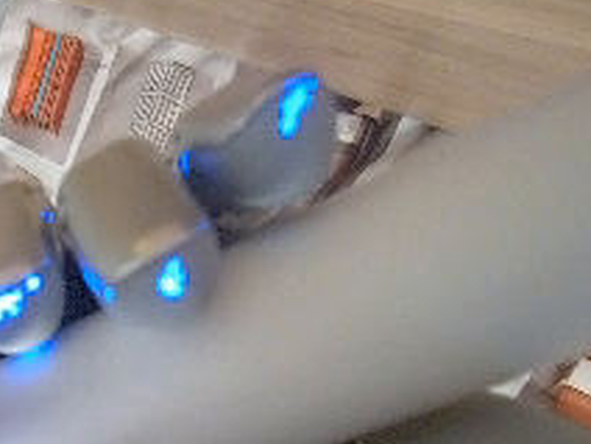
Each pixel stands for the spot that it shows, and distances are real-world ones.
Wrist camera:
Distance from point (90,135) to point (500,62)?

Around 0.471m.

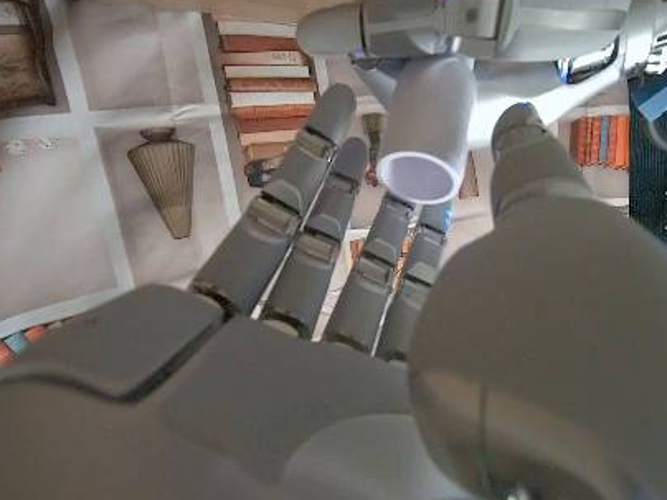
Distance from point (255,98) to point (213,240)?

Around 0.198m.

